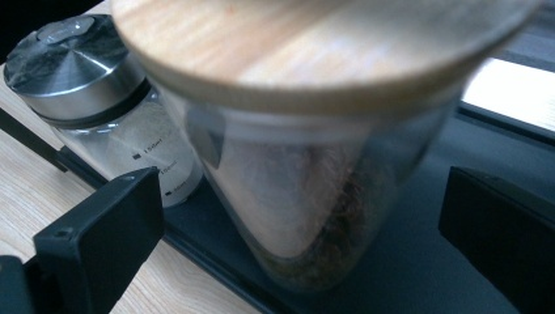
how far the steel-capped shaker @ (105, 98) from point (414, 221)
A: 4.9 inches B: 7.1 inches
B: 7.1 inches
how far point (26, 117) from point (100, 245)
A: 3.7 inches B: 6.6 inches C: 11.6 inches D: 2.1 inches
C: 11.6 inches
how far point (487, 221) from point (88, 75)
A: 8.0 inches B: 4.0 inches C: 5.7 inches
C: 5.7 inches
how far point (49, 157) from point (313, 292)
A: 26.9 inches B: 8.5 inches C: 15.1 inches D: 4.8 inches
B: 8.5 inches
For this image, determine the depth of point (414, 221).
A: 12.0 inches B: 7.0 inches
B: 7.0 inches
